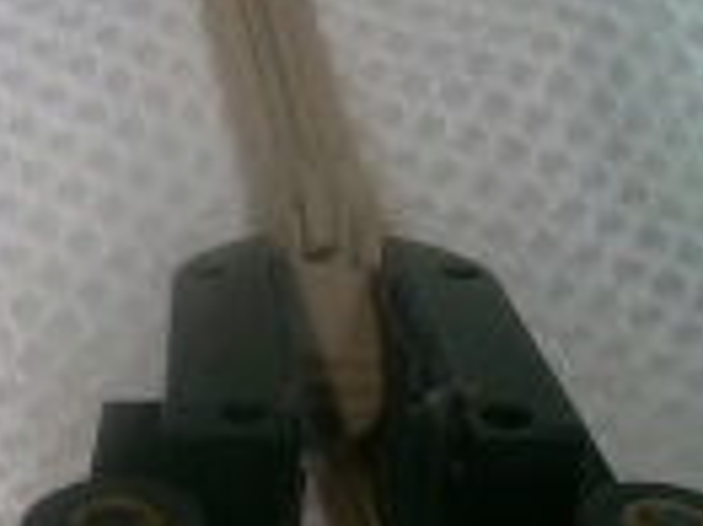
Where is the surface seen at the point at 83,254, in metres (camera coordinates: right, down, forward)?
(-0.027, -0.001, 0.113)

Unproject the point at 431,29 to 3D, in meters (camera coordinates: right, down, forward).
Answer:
(0.009, -0.028, 0.141)

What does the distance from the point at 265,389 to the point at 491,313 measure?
0.80 inches

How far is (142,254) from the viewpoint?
0.11 m

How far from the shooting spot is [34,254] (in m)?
0.11

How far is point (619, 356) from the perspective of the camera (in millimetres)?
136

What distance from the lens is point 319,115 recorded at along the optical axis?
119 millimetres

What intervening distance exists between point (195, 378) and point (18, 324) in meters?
0.04

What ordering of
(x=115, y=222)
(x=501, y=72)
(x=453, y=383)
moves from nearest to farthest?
(x=453, y=383) < (x=115, y=222) < (x=501, y=72)

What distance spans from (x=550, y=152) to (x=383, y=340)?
51mm

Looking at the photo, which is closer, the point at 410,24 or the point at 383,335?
the point at 383,335

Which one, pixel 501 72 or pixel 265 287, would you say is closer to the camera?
pixel 265 287

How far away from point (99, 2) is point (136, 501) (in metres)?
0.07

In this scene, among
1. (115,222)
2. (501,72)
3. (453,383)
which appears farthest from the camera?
(501,72)

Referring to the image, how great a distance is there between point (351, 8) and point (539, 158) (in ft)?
0.09

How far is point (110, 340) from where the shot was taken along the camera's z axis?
0.364 feet

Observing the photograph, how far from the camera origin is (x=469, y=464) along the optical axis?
7.4 centimetres

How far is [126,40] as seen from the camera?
0.404 feet

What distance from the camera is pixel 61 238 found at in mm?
113

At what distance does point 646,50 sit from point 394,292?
0.199 feet

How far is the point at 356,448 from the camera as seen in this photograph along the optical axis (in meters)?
0.10

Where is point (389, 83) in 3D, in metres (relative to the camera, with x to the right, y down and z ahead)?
(0.004, -0.020, 0.129)
